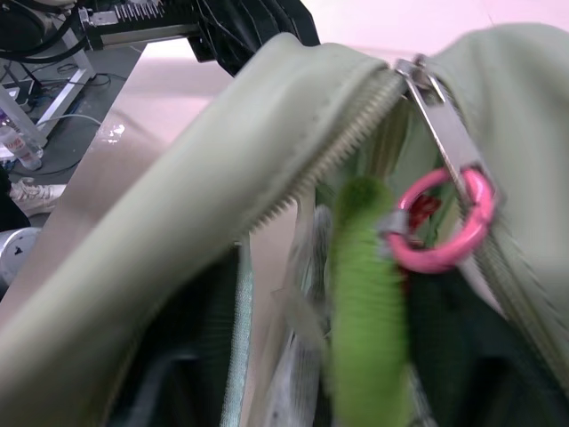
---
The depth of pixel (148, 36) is 13.6 centimeters.
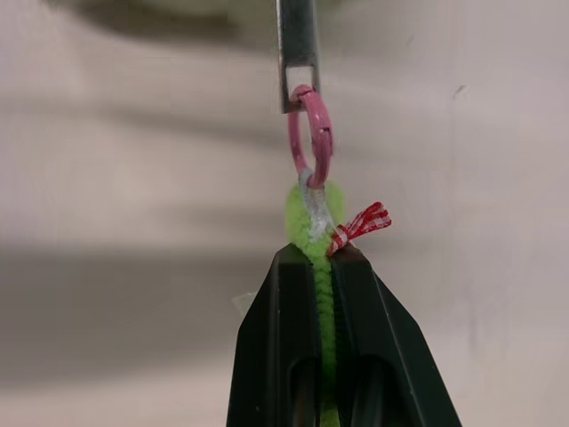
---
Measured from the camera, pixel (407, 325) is 6.7 centimeters away.
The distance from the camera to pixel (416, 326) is 6.7 centimeters.
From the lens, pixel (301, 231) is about 8.4 centimeters away.
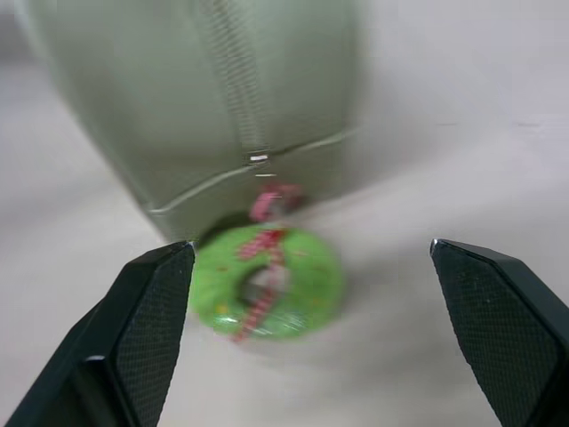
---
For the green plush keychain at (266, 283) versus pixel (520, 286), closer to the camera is pixel (520, 286).
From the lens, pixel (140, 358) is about 6.5 centimeters away.
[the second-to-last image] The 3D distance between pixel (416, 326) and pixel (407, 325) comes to 0.2 centimeters.
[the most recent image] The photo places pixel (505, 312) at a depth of 7.0 centimeters.
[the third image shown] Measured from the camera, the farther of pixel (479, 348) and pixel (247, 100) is pixel (247, 100).
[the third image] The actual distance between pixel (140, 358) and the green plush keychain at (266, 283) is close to 10.0 centimeters.
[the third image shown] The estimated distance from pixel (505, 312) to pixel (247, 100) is 9.9 centimeters.
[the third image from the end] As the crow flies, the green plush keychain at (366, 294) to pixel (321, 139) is 3.5 centimeters.
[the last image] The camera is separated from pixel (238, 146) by 13.8 centimeters.
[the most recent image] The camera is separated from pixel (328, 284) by 16.2 centimeters.
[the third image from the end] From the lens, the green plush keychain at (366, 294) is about 7.6 centimeters away.
